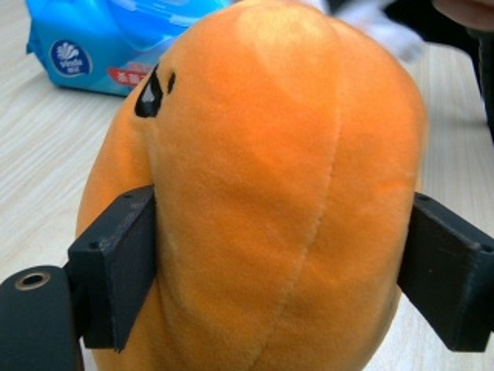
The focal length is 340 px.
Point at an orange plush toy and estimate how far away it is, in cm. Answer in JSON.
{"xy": [269, 127], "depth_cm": 6.4}
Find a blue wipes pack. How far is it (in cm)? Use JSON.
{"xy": [98, 42], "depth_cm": 23.7}
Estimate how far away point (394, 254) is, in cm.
7.5
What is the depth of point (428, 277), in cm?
7.5
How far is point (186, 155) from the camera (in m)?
0.07
